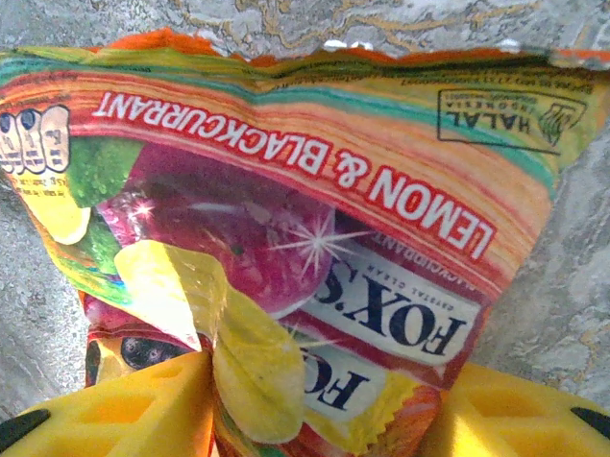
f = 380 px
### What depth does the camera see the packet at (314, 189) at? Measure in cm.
Approximately 5.9 cm.

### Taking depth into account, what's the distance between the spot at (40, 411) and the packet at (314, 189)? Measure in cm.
My estimate is 6.1 cm.

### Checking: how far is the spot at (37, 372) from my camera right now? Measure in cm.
It's roughly 15.5 cm from the lens.

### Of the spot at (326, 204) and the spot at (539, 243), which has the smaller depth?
The spot at (326, 204), I think.

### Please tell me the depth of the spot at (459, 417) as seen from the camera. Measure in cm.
Its depth is about 6.2 cm.

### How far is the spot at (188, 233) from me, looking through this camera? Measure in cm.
About 6.6 cm from the camera.

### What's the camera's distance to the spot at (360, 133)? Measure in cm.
Approximately 5.9 cm.

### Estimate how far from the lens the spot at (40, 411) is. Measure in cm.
About 6.4 cm from the camera.

